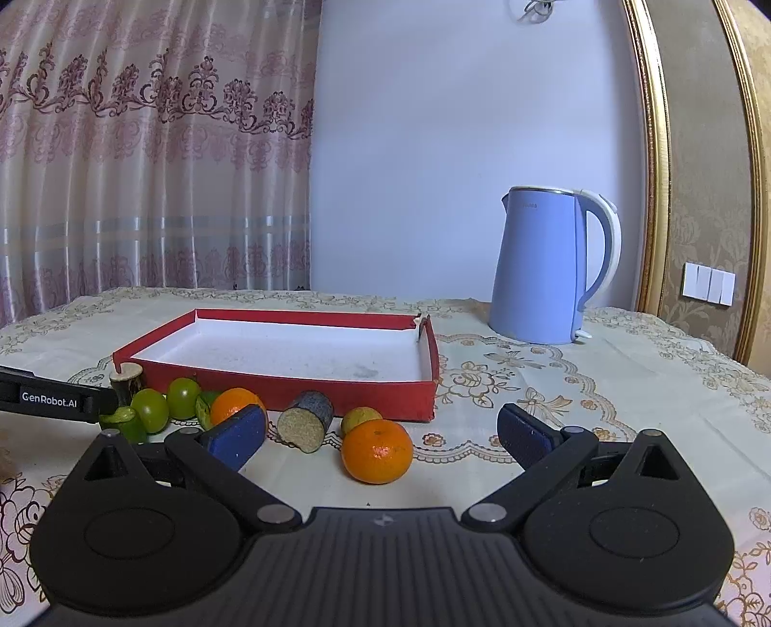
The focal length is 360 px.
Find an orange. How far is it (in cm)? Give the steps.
Pixel: (378, 451)
Endpoints: (340, 451), (413, 451)
Size in the image = 413 - 340 = 73 px
Physical size: about 4.6 cm
Depth = focal length * physical size / size in the image = 360 * 4.6 / 73 = 22.7 cm
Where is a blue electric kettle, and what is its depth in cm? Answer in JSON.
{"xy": [548, 268], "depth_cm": 47.5}
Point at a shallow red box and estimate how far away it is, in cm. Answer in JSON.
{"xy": [288, 383], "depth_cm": 27.3}
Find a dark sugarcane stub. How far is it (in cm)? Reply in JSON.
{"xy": [126, 379], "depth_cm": 25.1}
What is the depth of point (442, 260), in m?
1.197
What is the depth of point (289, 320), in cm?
46.2
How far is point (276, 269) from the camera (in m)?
1.408
